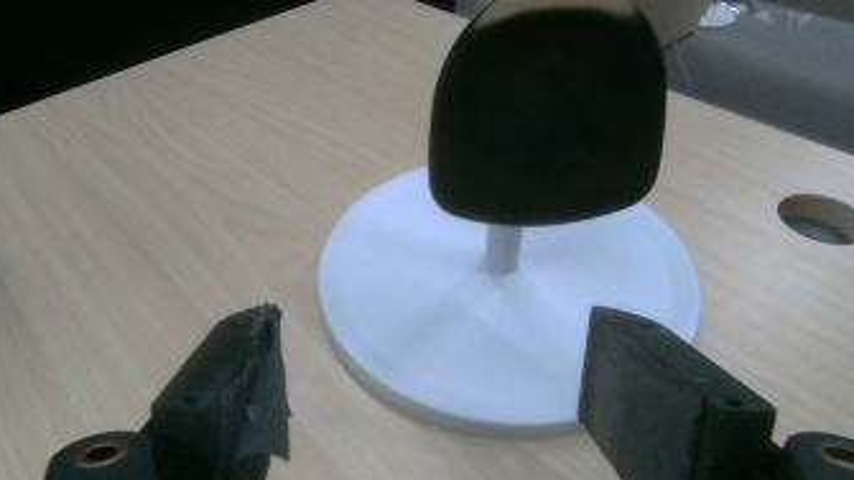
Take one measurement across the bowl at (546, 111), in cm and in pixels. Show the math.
Physical span ≈ 7.6 cm
Edge pixels: (432, 113), (664, 113)
Span in the image = 664 - 432 = 232 px
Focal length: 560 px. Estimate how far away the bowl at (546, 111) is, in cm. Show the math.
Depth = focal length · physical span / span in the image = 560 · 7.6 / 232 = 18.3 cm
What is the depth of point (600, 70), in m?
0.170
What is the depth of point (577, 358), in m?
0.267
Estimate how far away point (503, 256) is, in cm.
29.9
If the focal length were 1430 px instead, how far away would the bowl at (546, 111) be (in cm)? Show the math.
Depth = focal length · physical span / span in the image = 1430 · 7.6 / 232 = 46.8 cm
